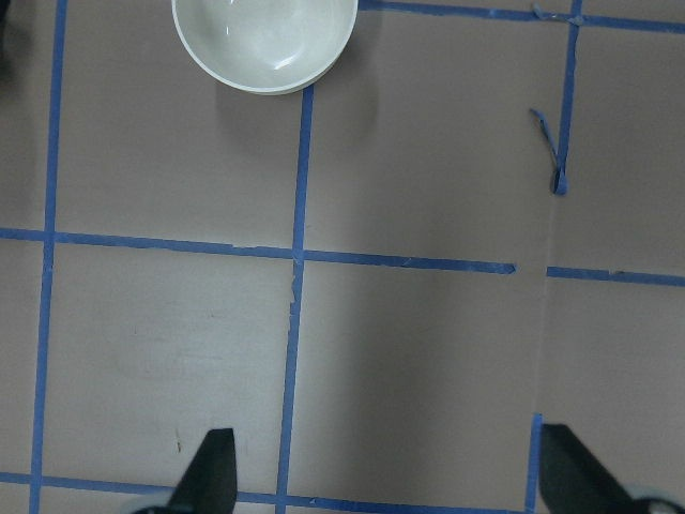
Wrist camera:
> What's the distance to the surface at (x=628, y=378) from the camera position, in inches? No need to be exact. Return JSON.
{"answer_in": 19}
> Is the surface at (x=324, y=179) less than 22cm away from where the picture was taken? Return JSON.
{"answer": false}
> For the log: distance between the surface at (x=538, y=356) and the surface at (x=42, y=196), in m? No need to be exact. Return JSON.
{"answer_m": 0.50}
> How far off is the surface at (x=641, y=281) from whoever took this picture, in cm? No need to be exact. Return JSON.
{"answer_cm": 47}
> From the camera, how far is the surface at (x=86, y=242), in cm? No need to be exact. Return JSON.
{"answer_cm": 47}
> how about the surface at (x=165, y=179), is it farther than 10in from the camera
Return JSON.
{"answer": true}
